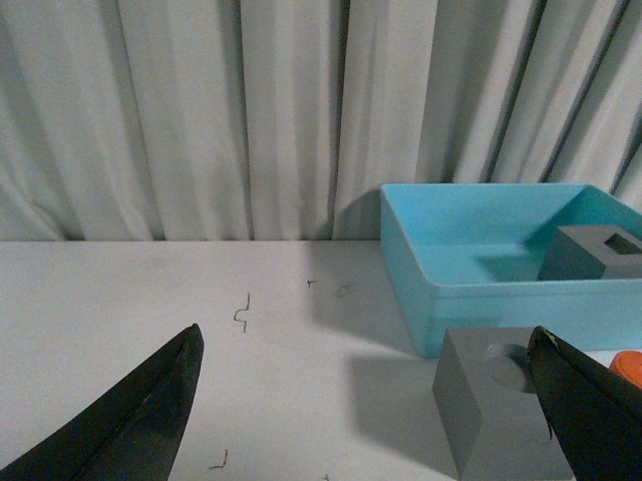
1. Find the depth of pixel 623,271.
43 cm
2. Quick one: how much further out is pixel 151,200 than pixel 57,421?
23 cm
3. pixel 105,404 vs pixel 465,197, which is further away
Pixel 465,197
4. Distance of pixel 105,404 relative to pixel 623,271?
51 cm
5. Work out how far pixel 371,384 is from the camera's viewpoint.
39 cm
